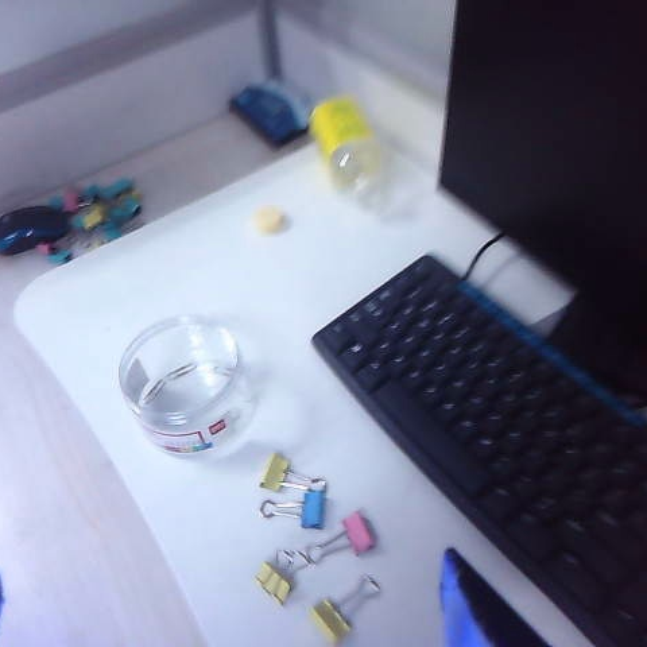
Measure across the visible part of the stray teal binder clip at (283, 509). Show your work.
True span ≈ 4.9 cm
Edges: (260, 509), (324, 509)
Apparent span = 324 - 260 = 64 px
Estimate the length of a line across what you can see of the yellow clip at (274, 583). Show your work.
True span ≈ 2.6 cm
Edges: (260, 569), (287, 596)
Apparent span = √((287 - 260)² + (596 - 569)²) = 38 px
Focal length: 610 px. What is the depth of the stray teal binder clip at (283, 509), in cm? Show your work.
Depth = focal length · true span / apparent span = 610 · 4.9 / 64 = 46.7 cm
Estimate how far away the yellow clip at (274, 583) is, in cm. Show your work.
Depth = focal length · true span / apparent span = 610 · 2.6 / 38 = 41.7 cm
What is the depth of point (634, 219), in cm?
37.3
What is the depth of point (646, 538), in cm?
39.5
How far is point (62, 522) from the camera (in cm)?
53.9
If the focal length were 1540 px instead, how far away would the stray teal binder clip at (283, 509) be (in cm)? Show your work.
Depth = focal length · true span / apparent span = 1540 · 4.9 / 64 = 117.9 cm
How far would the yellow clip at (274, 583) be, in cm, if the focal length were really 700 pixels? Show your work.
Depth = focal length · true span / apparent span = 700 · 2.6 / 38 = 47.9 cm
